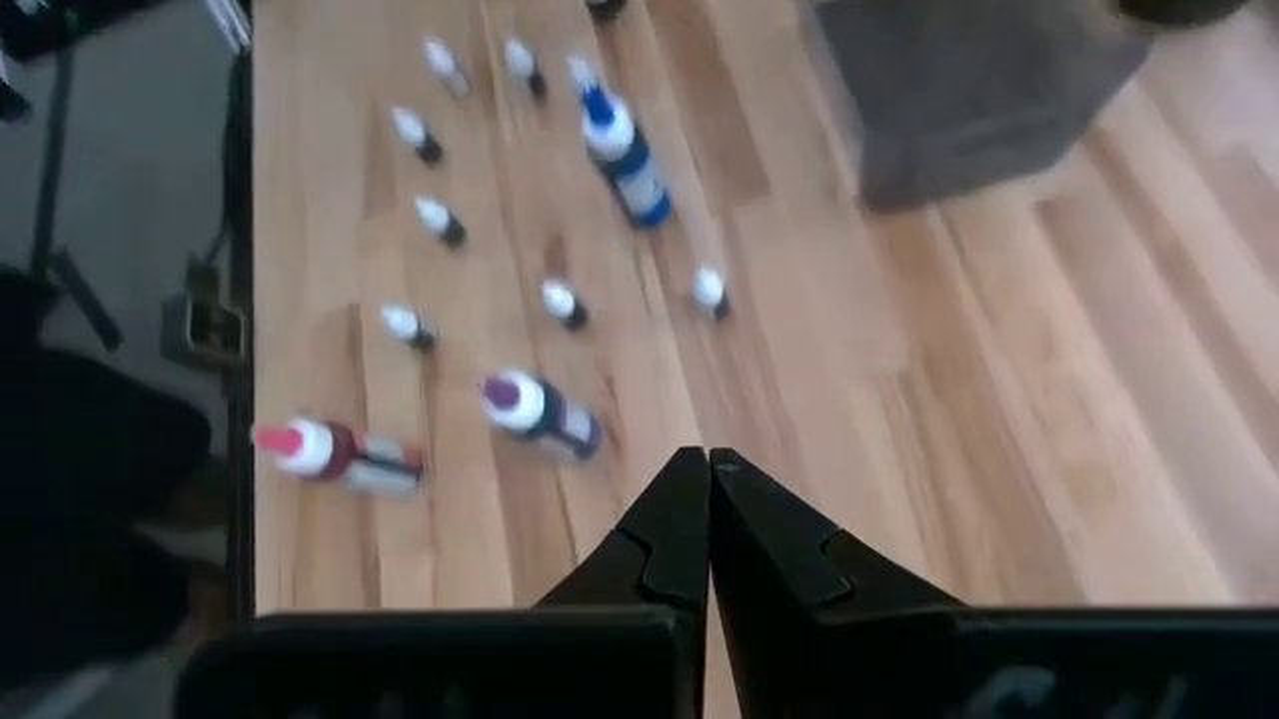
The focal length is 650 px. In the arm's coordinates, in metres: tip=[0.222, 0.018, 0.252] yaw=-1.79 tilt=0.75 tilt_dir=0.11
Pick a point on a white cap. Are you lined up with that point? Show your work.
White cap: pixel (556, 296)
Where the gripper would land if it went straight down: (812, 555)
Gap right in the image ≈ -0.133 m
Gap up in the image ≈ 0.149 m
Image right, in the arm's axes = (cos(yaw), sin(yaw)) = (cos(-1.79), sin(-1.79)) = (-0.217, -0.976)
Image up, in the arm's axes = (-sin(yaw), cos(yaw)) = (0.976, -0.217)
Move = gap right * image right + gap up * image up = -0.133 * (-0.217, -0.976) + 0.149 * (0.976, -0.217) = (0.174, 0.097) m
Goal = tip + move = (0.222, 0.018) + (0.174, 0.097) = (0.396, 0.115) m
Distance to move = sqrt(0.174^2 + 0.097^2) = 0.199 m
Lined up (within 0.02 m)? 0.199 >= 0.02, so no
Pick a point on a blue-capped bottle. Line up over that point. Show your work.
Blue-capped bottle: pixel (620, 150)
Where the gripper would land if it went straight down: (812, 555)
Gap right in the image ≈ -0.080 m
Gap up in the image ≈ 0.211 m
Image right, in the arm's axes = (cos(yaw), sin(yaw)) = (cos(-1.79), sin(-1.79)) = (-0.217, -0.976)
Image up, in the arm's axes = (-sin(yaw), cos(yaw)) = (0.976, -0.217)
Move = gap right * image right + gap up * image up = -0.080 * (-0.217, -0.976) + 0.211 * (0.976, -0.217) = (0.223, 0.032) m
Goal = tip + move = (0.222, 0.018) + (0.223, 0.032) = (0.445, 0.050) m
Distance to move = sqrt(0.223^2 + 0.032^2) = 0.225 m
Lined up already (within 0.02 m)? 0.225 >= 0.02, so no
